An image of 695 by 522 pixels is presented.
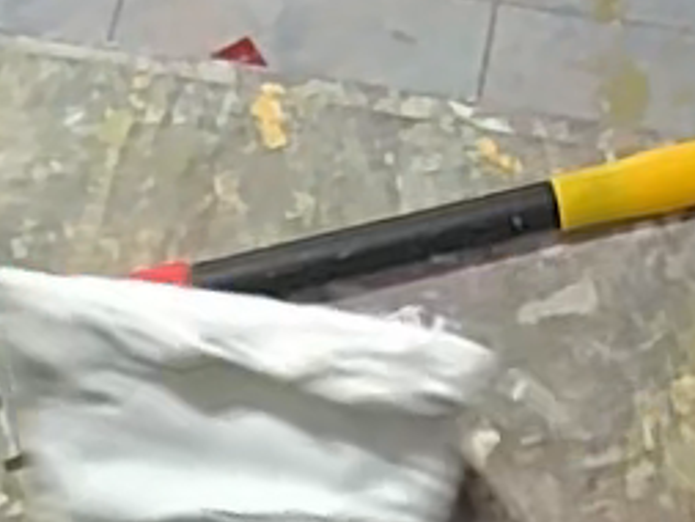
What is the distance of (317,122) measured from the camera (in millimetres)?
692

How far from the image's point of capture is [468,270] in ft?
2.167

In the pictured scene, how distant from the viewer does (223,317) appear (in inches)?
8.22

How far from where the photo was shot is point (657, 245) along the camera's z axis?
0.658 meters

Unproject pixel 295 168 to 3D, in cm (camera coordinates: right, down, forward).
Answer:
(-2.3, -4.1, 68.4)

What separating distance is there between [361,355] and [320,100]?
0.504m

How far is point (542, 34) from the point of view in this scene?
166.6 cm

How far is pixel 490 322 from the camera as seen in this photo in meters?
0.648

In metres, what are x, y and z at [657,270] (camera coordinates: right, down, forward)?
(0.134, 0.004, 0.653)

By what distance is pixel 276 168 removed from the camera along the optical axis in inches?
26.92

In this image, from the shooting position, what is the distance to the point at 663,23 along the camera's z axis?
167.6 cm

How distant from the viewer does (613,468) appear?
0.623 metres

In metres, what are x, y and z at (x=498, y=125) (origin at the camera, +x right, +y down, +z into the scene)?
(0.068, -0.061, 0.687)
